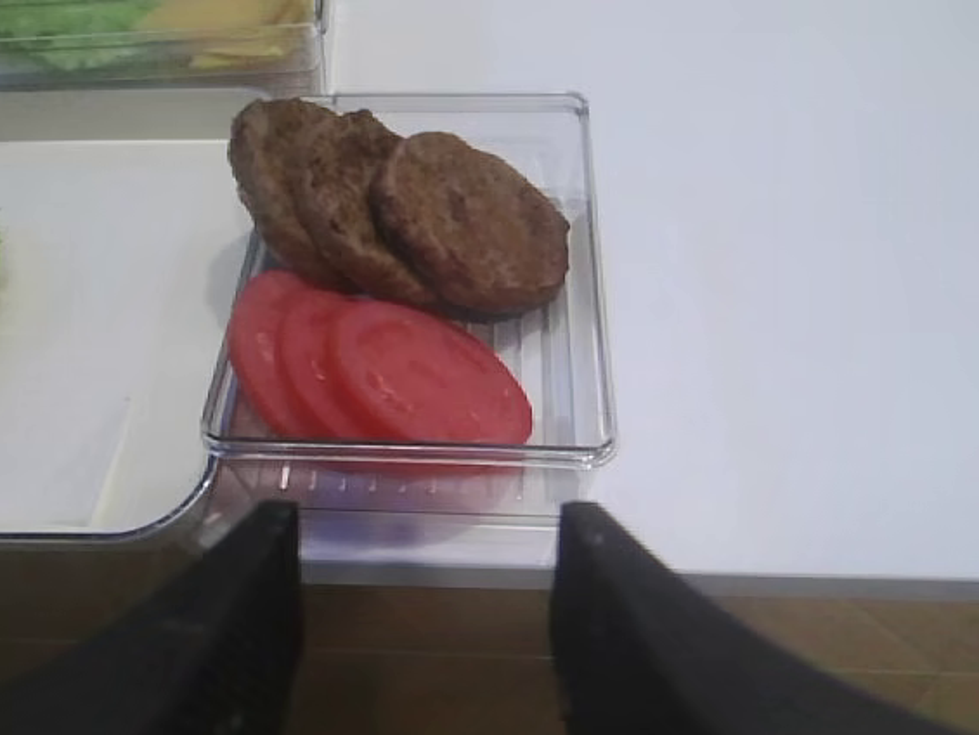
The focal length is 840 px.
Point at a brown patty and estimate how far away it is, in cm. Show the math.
Pixel: (472, 224)
Endpoints: (396, 149), (547, 300)
Apparent size = √((547 − 396)² + (300 − 149)²) = 214 px
Real size ≈ 8.6 cm
Distance from the camera = focal length × real size ÷ apparent size = 840 × 8.6 ÷ 214 = 33.8 cm
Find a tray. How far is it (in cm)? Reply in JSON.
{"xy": [45, 429], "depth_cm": 33.3}
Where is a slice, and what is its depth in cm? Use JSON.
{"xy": [427, 382], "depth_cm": 30.1}
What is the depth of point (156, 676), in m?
0.071
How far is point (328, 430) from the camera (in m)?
0.273
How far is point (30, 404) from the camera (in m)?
0.341
